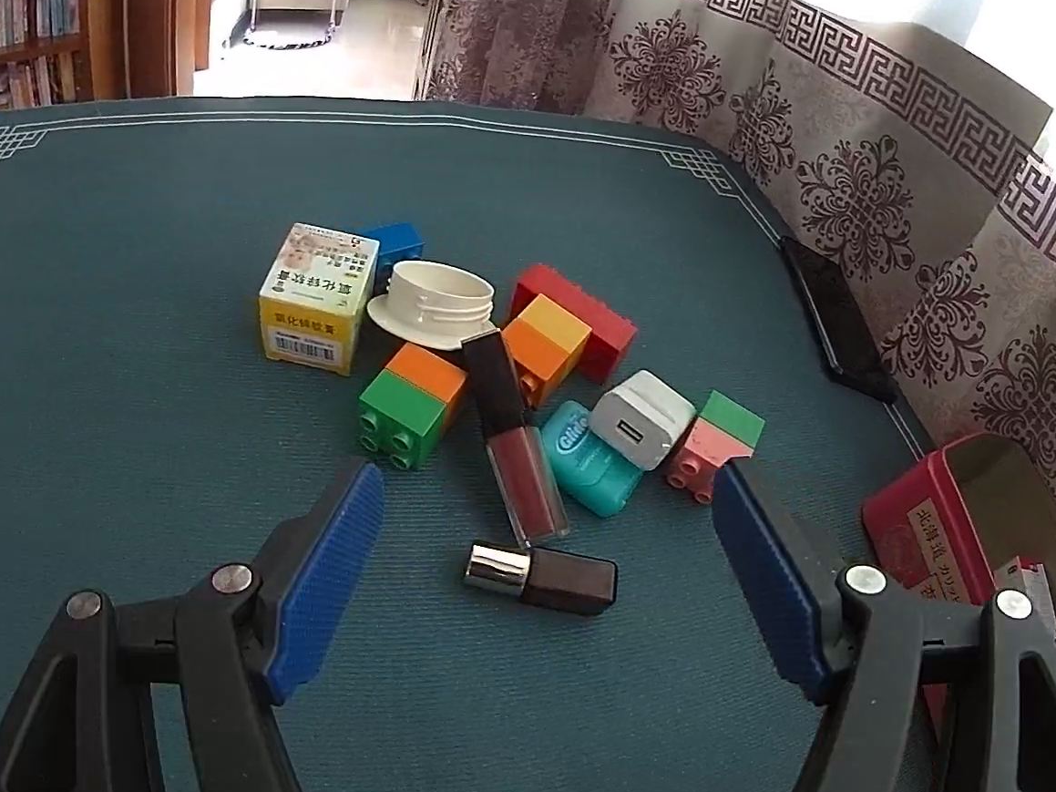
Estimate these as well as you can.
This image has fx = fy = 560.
In standard pixel coordinates, does the black phone have a larger x-coordinate than the lip gloss tube?
a) yes
b) no
a)
The arm sets a ruler down so it separates the white charger from the green-orange block located at 413,405. Which side of the ruler is the green-orange block located at 413,405 on in the image, left or right?
a) right
b) left
b)
Looking from the camera, where would a wedge on the black phone stop it from drifting sideways into the white charger, left or right?
a) left
b) right
a)
If you set aside whichever of the white lid and the black phone is farther from the camera, is the white lid what remains?
a) yes
b) no
a)
With only the camera's flash as light, would the black phone receive more flash light than the white charger?
a) yes
b) no
b)
